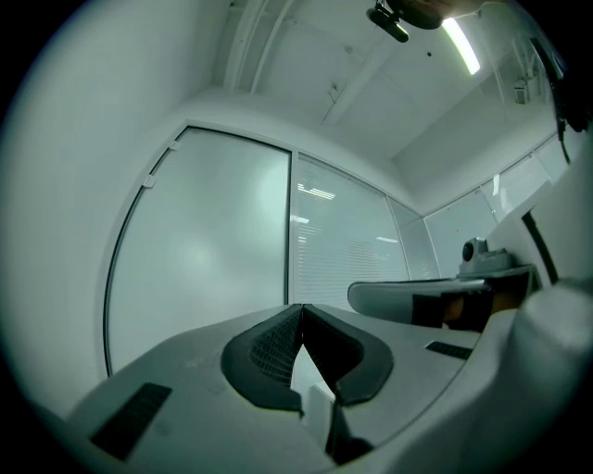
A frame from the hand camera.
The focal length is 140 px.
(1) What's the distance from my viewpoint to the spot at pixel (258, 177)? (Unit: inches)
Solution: The range from the camera to the spot at pixel (258, 177) is 33.8 in.
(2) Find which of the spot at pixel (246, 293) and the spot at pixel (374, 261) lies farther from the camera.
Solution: Depth comparison of the spot at pixel (246, 293) and the spot at pixel (374, 261): the farther is the spot at pixel (374, 261).
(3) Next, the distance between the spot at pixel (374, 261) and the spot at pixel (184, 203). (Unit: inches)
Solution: The direct distance between the spot at pixel (374, 261) and the spot at pixel (184, 203) works out to 52.6 in.
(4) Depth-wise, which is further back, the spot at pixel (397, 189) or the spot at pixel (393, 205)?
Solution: Depth comparison of the spot at pixel (397, 189) and the spot at pixel (393, 205): the farther is the spot at pixel (397, 189).
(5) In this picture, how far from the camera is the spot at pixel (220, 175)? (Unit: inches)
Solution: The depth of the spot at pixel (220, 175) is 29.3 in.
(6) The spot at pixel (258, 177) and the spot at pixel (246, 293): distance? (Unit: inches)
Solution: distance from the spot at pixel (258, 177) to the spot at pixel (246, 293) is roughly 27.6 in
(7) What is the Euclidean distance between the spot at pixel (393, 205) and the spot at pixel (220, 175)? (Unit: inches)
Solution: Measured point to point, the spot at pixel (393, 205) and the spot at pixel (220, 175) are 73.2 in apart.
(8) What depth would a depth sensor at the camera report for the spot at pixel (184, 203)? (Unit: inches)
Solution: Measured from the camera, the spot at pixel (184, 203) is 23.7 in away.
